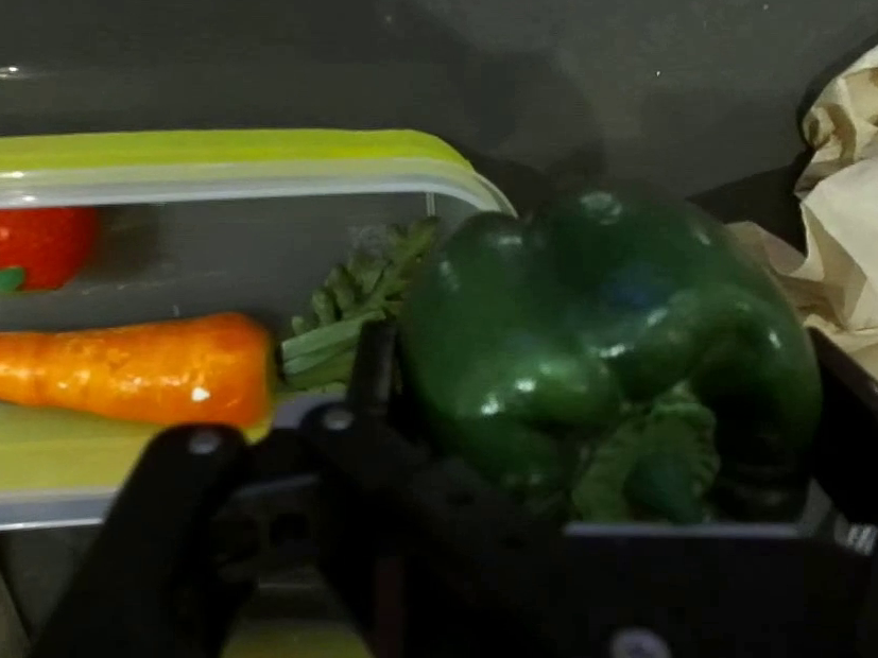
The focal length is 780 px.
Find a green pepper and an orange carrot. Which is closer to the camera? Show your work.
Green pepper: at (604, 343), depth: about 12.3 cm
Orange carrot: at (166, 373), depth: about 26.2 cm
Depths: 12.3 < 26.2
Closer: green pepper
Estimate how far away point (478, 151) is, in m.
0.28
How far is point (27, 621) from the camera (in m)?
0.37
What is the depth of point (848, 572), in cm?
8.9
